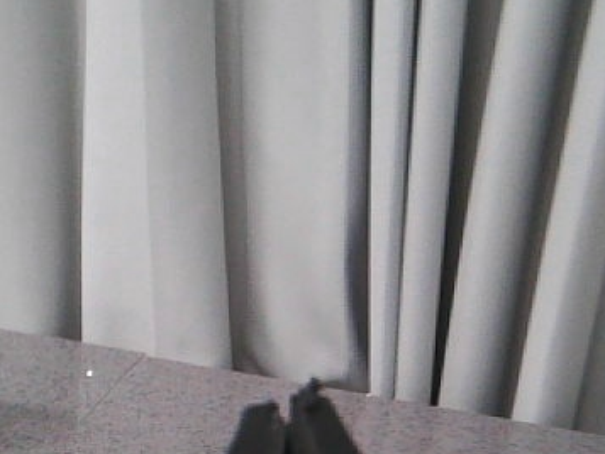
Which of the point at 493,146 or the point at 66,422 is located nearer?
the point at 66,422

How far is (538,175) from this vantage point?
24.31 inches

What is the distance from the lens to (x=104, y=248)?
67.6 centimetres

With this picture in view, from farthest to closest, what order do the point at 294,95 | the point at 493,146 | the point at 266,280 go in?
the point at 266,280 > the point at 294,95 > the point at 493,146

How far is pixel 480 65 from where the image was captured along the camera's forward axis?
2.004 feet

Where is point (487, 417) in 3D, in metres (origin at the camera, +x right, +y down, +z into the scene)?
(0.141, 0.145, 0.635)

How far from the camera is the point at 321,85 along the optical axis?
0.64 metres

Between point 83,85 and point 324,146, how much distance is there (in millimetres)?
203

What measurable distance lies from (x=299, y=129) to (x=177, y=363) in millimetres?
213

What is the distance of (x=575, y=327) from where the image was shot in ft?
2.08

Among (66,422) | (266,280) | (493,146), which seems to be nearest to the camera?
(66,422)

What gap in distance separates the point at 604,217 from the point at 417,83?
167 millimetres

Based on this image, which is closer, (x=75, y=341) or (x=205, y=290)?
(x=205, y=290)

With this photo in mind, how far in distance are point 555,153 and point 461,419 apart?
21.1 cm

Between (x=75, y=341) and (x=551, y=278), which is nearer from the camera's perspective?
(x=551, y=278)

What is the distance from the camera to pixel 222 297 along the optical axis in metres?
0.68

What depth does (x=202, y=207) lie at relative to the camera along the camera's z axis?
2.135ft

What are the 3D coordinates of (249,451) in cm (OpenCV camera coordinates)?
(-0.6, 2.6, 9.5)

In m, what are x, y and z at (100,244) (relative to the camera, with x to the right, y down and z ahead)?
(-0.165, 0.015, 0.677)

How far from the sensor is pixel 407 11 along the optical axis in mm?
587

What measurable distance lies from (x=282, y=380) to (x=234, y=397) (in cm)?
5.1

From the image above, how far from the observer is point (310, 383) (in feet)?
2.23

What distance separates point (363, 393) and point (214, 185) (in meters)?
0.20
